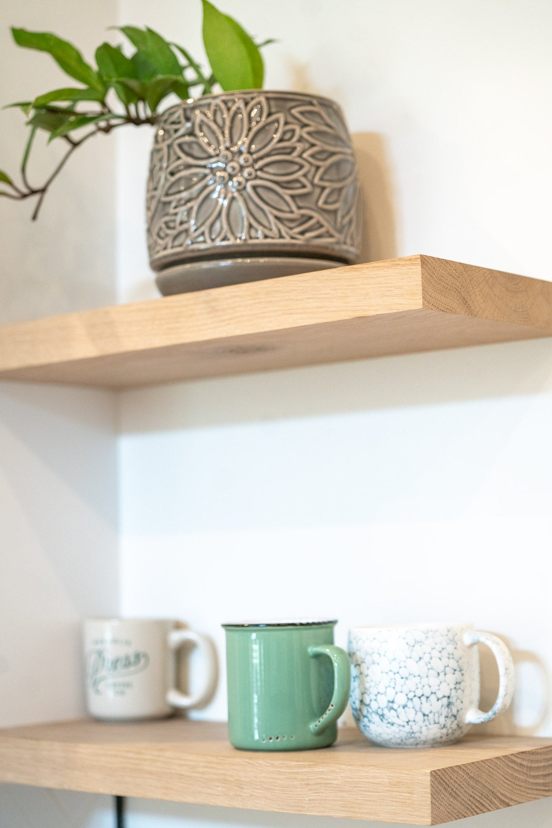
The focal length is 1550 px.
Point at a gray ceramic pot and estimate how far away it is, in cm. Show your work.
Location: (250, 189)
Edge pixels: (147, 223), (352, 152)
Apparent span = sqrt((352 - 147)**2 + (223 - 152)**2) = 217 px
Physical span ~ 17.5 cm
Distance = focal length * physical span / apparent span = 1550 * 17.5 / 217 = 125.0 cm
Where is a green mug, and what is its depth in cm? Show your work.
Location: (285, 684)
Edge pixels: (284, 748), (285, 621)
Apparent span = sqrt((285 - 284)**2 + (748 - 621)**2) = 127 px
Physical span ~ 9.9 cm
Distance = focal length * physical span / apparent span = 1550 * 9.9 / 127 = 120.8 cm
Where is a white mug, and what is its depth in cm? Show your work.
Location: (421, 681)
Edge pixels: (352, 686), (512, 676)
Apparent span = sqrt((512 - 352)**2 + (686 - 676)**2) = 160 px
Physical span ~ 12.3 cm
Distance = focal length * physical span / apparent span = 1550 * 12.3 / 160 = 119.2 cm
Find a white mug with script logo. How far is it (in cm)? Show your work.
Location: (138, 668)
Edge pixels: (85, 665), (214, 673)
Apparent span = sqrt((214 - 85)**2 + (673 - 665)**2) = 129 px
Physical span ~ 11.8 cm
Distance = focal length * physical span / apparent span = 1550 * 11.8 / 129 = 141.8 cm
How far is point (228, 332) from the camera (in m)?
1.202
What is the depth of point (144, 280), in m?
1.528
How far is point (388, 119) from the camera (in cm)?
135.8
